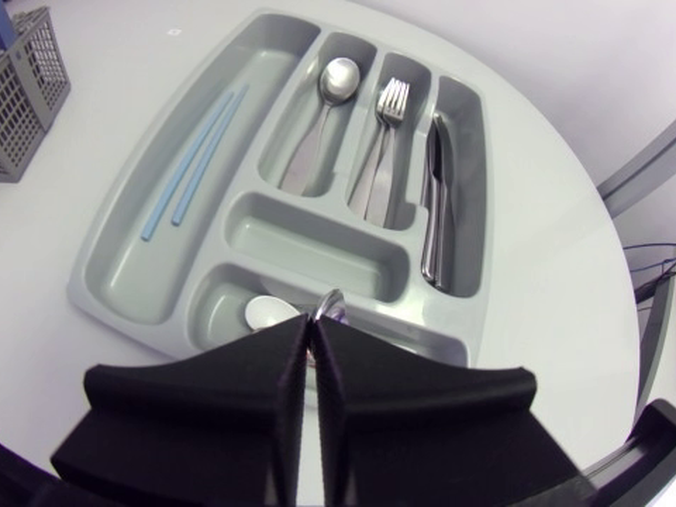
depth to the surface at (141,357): 18 cm
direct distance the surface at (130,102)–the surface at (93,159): 8 cm
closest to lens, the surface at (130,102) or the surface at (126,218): the surface at (126,218)
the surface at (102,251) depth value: 18 cm
